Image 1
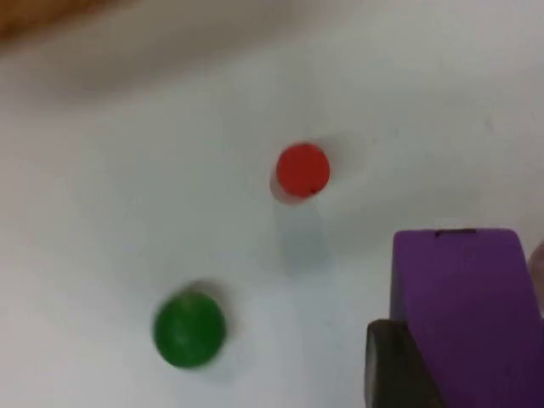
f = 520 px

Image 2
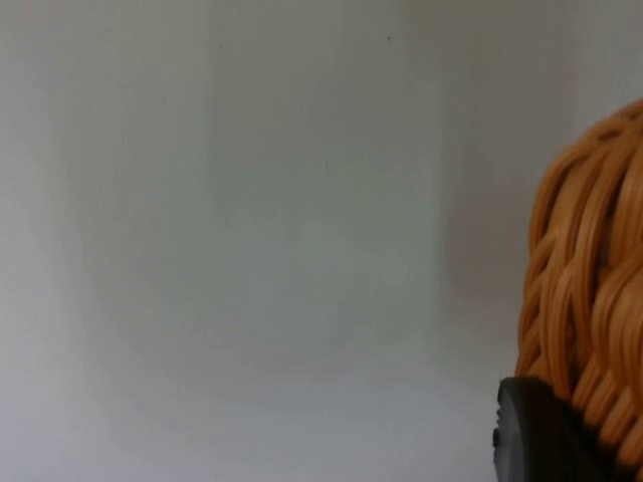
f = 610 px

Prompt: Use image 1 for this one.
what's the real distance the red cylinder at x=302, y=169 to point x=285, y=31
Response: 0.11 m

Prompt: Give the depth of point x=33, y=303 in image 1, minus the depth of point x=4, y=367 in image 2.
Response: 0.13 m

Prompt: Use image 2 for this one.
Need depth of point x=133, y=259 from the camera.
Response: 0.20 m

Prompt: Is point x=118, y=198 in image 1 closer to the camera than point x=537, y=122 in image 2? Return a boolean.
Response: false

